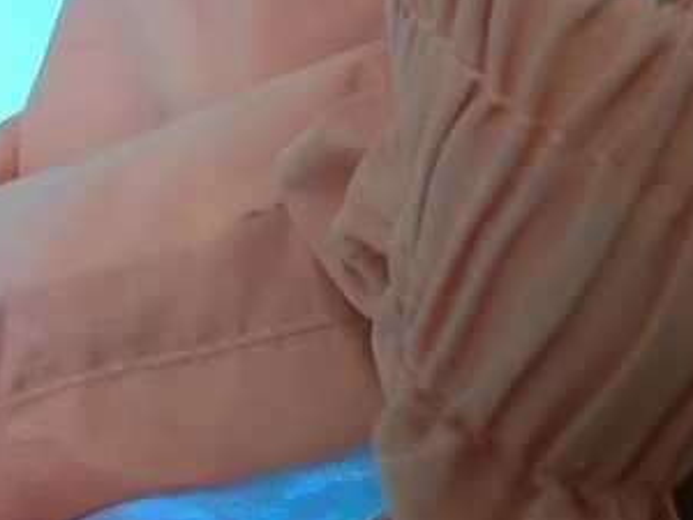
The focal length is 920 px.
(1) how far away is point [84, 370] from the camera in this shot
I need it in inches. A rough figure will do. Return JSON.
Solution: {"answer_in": 4}
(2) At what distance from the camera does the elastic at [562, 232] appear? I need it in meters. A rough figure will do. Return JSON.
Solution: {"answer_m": 0.06}
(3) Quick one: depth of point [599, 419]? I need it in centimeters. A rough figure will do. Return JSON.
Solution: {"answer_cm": 6}
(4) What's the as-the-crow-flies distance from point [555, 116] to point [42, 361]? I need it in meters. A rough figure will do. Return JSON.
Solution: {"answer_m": 0.08}
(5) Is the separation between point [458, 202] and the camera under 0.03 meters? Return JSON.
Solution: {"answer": false}
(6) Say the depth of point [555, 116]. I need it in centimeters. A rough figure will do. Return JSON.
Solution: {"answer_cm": 6}
